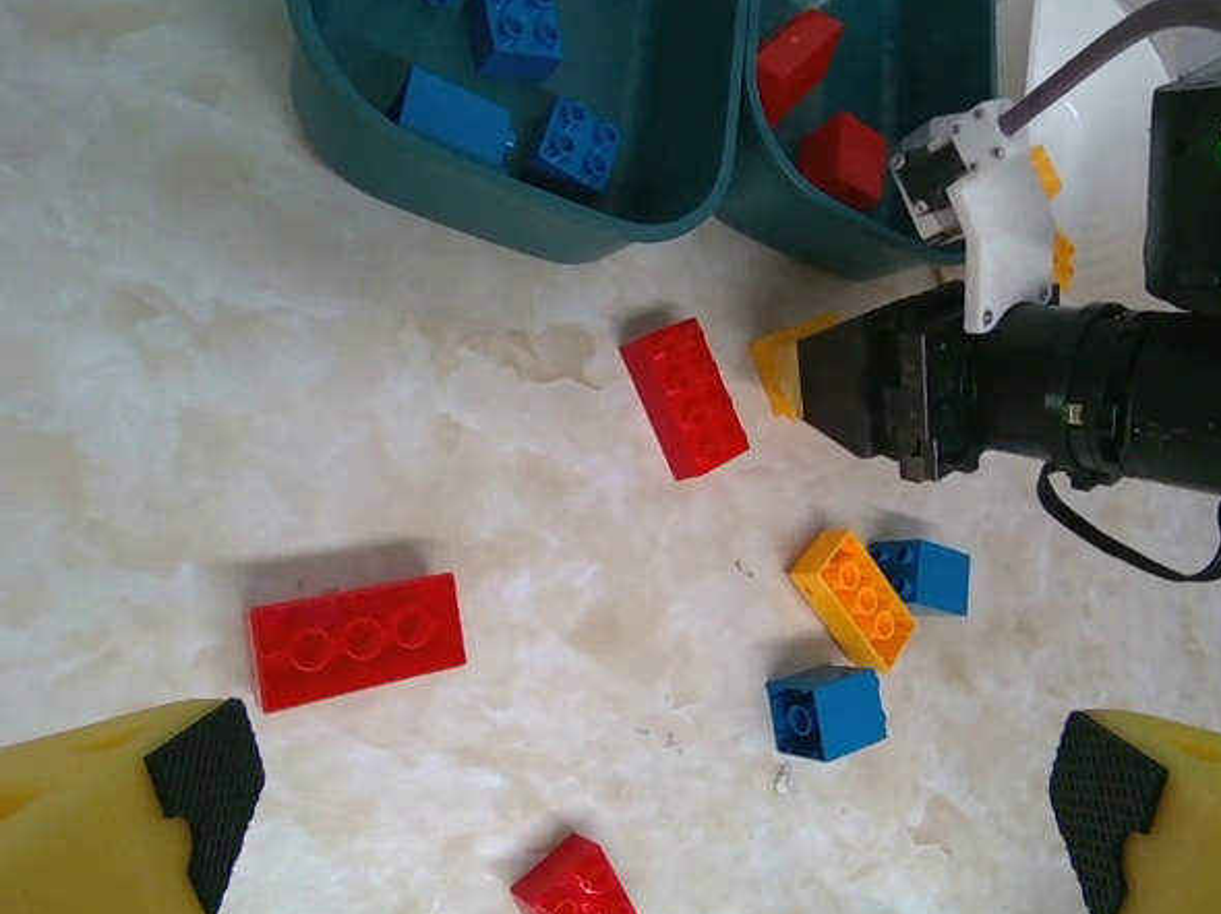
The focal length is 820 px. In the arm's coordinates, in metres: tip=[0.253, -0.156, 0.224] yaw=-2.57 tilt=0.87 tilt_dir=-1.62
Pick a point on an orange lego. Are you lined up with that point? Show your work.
Orange lego: at (839, 577)
Spot straight below the gripper: (301, 669)
Gap right in the picture ≈ 0.229 m
Gap up in the picture ≈ 0.037 m
Picture right, in the arm's axes = (cos(yaw), sin(yaw)) = (cos(-2.57), sin(-2.57)) = (-0.841, -0.541)
Picture up, in the arm's axes = (-sin(yaw), cos(yaw)) = (0.541, -0.841)
Move = gap right · picture right + gap up · picture up = 0.229 · (-0.841, -0.541) + 0.037 · (0.541, -0.841) = (-0.173, -0.155) m
New position = tip + move = (0.253, -0.156) + (-0.173, -0.155) = (0.080, -0.311) m
Distance to move = √((-0.173)² + (-0.155)²) = 0.232 m
Lined up (within 0.02 m)? 0.232 ≥ 0.02, so no
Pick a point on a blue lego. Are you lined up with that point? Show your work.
Blue lego: at (830, 716)
Spot straight below the gripper: (301, 669)
Gap right in the picture ≈ 0.213 m
Gap up in the picture ≈ -0.023 m
Picture right, in the arm's axes = (cos(yaw), sin(yaw)) = (cos(-2.57), sin(-2.57)) = (-0.841, -0.541)
Picture up, in the arm's axes = (-sin(yaw), cos(yaw)) = (0.541, -0.841)
Move = gap right · picture right + gap up · picture up = 0.213 · (-0.841, -0.541) + (-0.023) · (0.541, -0.841) = (-0.192, -0.096) m
New position = tip + move = (0.253, -0.156) + (-0.192, -0.096) = (0.061, -0.252) m
Distance to move = √((-0.192)² + (-0.096)²) = 0.215 m
Lined up (within 0.02 m)? 0.215 ≥ 0.02, so no
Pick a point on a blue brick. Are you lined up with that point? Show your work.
Blue brick: at (512, 13)
Spot straight below the gripper: (301, 669)
Gap right in the picture ≈ 0.054 m
Gap up in the picture ≈ 0.253 m
Picture right, in the arm's axes = (cos(yaw), sin(yaw)) = (cos(-2.57), sin(-2.57)) = (-0.841, -0.541)
Picture up, in the arm's axes = (-sin(yaw), cos(yaw)) = (0.541, -0.841)
Move = gap right · picture right + gap up · picture up = 0.054 · (-0.841, -0.541) + 0.253 · (0.541, -0.841) = (0.091, -0.242) m
New position = tip + move = (0.253, -0.156) + (0.091, -0.242) = (0.344, -0.398) m
Distance to move = √(0.091² + (-0.242)²) = 0.259 m
Lined up (within 0.02 m)? 0.259 ≥ 0.02, so no
